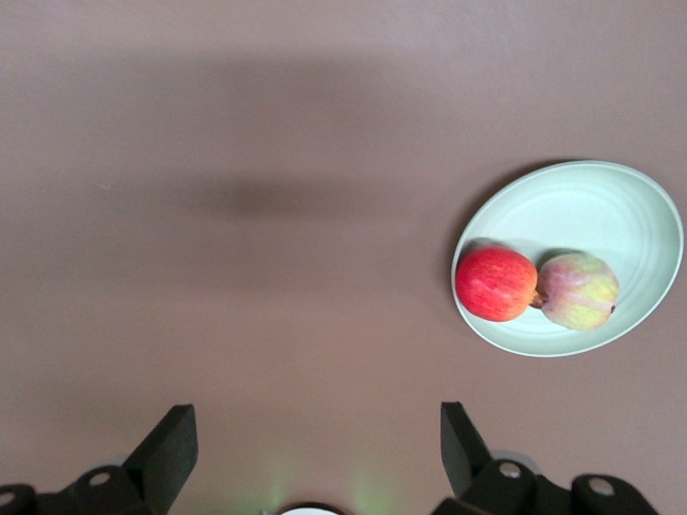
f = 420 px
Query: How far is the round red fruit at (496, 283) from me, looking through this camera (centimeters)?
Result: 39.2 centimeters
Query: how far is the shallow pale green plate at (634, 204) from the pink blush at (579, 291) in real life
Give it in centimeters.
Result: 11.2 centimeters
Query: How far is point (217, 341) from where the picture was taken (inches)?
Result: 21.0 inches
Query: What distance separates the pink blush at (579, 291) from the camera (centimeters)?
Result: 39.1 centimeters
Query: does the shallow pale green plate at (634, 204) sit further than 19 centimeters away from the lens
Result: yes
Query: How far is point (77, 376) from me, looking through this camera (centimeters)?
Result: 58.1 centimeters
